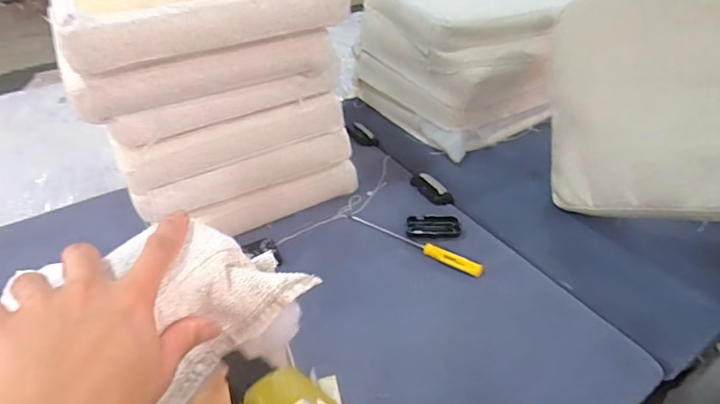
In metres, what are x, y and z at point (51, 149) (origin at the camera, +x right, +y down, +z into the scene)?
(-1.114, -0.188, 1.702)

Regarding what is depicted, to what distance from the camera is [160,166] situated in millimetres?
869

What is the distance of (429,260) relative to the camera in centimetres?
92.5

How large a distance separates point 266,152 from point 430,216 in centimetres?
37.6

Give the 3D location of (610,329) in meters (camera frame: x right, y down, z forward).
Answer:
(0.423, 0.216, 0.798)

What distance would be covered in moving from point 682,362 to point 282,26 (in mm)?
849

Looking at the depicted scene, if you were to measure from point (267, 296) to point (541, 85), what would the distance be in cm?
113.7

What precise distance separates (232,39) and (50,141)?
1.364 meters

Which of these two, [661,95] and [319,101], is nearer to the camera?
[661,95]

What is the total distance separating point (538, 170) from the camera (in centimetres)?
111.1

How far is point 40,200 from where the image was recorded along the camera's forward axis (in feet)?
4.838

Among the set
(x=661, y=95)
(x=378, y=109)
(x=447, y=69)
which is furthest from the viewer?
(x=378, y=109)

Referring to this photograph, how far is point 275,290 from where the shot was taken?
0.349 metres

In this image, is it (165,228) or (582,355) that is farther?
(582,355)

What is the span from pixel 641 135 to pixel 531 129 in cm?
58.9

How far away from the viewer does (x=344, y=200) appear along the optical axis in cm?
108.3

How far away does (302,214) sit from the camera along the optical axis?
105.9 centimetres

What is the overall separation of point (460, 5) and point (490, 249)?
68.7 centimetres

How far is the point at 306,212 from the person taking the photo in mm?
1065

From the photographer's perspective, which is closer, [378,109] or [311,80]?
[311,80]

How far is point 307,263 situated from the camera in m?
0.955

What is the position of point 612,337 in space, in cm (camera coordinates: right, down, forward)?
(42.2, 22.7, 78.8)

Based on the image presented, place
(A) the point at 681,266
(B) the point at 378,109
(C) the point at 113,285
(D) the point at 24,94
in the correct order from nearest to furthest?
(C) the point at 113,285
(A) the point at 681,266
(B) the point at 378,109
(D) the point at 24,94
